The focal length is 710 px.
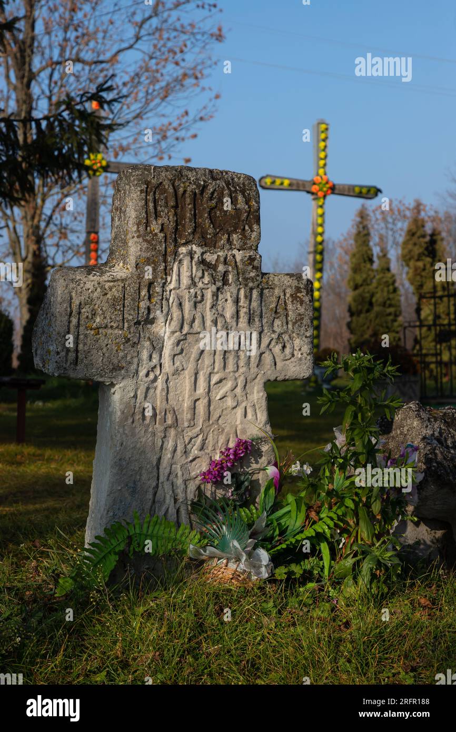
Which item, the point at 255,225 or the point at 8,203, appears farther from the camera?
the point at 8,203

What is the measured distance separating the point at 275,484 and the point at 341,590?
77cm

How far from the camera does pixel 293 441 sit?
29.0 feet

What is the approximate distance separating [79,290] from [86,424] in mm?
6952

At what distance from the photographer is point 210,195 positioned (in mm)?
3980

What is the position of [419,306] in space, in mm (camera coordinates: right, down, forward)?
(3729, -1161, 13820)

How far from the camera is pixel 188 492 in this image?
3.93 m

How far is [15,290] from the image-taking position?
18.2 metres

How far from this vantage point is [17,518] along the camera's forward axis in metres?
5.21

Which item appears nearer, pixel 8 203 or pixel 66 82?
pixel 8 203

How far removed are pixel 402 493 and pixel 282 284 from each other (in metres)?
1.36

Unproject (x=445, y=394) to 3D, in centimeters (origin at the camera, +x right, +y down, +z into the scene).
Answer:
(420, 56, 1377)

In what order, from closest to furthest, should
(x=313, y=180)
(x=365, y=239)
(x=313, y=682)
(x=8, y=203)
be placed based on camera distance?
(x=313, y=682)
(x=8, y=203)
(x=313, y=180)
(x=365, y=239)

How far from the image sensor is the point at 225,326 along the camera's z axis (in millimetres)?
3988

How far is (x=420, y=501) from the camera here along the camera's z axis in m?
3.81

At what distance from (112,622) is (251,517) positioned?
1.01 m

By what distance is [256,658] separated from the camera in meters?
2.99

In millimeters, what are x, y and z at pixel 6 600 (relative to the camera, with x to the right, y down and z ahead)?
(-1074, 1136, 3443)

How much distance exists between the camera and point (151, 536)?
3654 mm

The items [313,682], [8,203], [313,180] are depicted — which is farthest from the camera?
[313,180]

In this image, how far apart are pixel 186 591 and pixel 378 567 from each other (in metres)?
0.95

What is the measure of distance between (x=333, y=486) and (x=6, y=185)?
672cm

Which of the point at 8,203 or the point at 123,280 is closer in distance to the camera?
the point at 123,280
